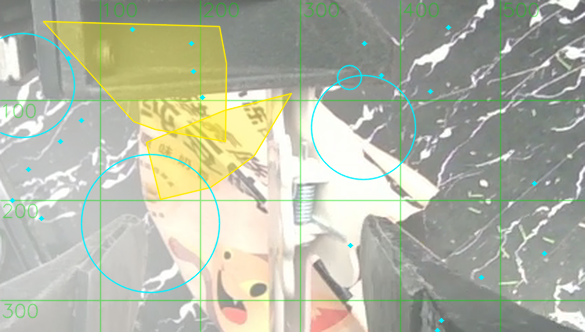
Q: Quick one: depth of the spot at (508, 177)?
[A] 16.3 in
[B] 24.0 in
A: A
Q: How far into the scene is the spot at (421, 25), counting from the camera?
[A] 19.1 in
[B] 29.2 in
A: A
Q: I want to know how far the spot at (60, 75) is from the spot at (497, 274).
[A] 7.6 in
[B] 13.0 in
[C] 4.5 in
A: B
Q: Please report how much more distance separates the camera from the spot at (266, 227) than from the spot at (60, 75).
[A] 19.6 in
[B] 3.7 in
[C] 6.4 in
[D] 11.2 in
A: C
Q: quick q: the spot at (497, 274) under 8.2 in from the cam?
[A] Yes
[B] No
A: B
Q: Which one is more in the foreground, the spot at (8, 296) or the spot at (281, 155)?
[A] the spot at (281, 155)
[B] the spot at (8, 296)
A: B
